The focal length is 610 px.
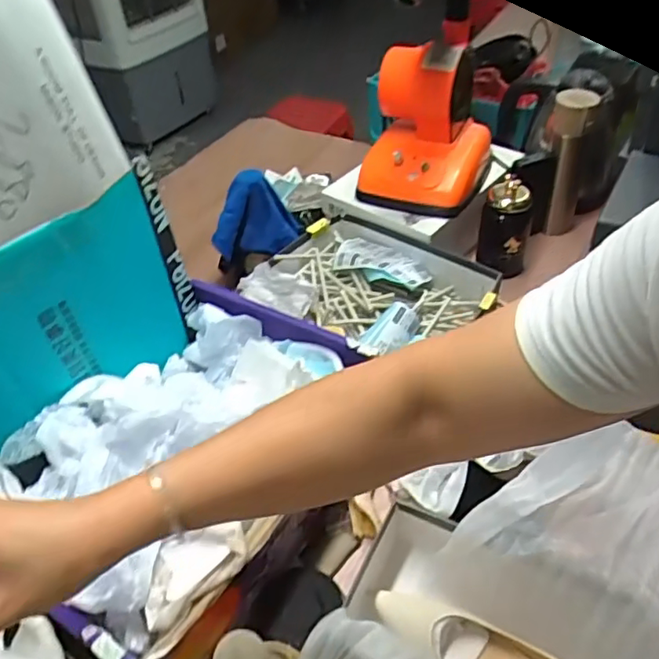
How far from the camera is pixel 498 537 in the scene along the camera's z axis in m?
0.59

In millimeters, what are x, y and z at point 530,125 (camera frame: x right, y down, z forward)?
(375, -379, 1133)

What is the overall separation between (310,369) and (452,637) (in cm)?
30.8

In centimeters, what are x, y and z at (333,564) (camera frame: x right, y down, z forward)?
(0.5, 26.9, 69.6)

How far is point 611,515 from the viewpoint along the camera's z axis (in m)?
0.57

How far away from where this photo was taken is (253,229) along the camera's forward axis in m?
0.95

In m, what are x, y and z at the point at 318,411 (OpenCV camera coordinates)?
(-0.007, 0.052, 0.388)

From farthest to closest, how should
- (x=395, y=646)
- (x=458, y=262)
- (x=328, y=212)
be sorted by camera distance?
(x=328, y=212)
(x=458, y=262)
(x=395, y=646)

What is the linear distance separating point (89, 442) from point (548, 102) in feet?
3.05

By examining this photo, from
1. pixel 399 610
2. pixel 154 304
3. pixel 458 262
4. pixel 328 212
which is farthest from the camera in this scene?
pixel 328 212

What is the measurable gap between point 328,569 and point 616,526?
0.31m

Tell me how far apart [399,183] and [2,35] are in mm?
614

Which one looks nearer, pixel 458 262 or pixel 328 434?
pixel 328 434

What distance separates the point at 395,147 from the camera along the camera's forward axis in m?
0.97

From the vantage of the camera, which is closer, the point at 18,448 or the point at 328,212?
the point at 18,448

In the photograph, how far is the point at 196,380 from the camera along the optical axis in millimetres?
753

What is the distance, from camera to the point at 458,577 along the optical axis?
60.4 centimetres

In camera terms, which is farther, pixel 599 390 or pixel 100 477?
pixel 100 477

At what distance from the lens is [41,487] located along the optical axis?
591 mm

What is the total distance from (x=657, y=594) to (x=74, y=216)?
2.107 ft

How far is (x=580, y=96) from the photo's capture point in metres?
0.97

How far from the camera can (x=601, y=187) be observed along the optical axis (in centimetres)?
109.8

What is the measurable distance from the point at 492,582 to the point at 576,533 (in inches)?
3.66
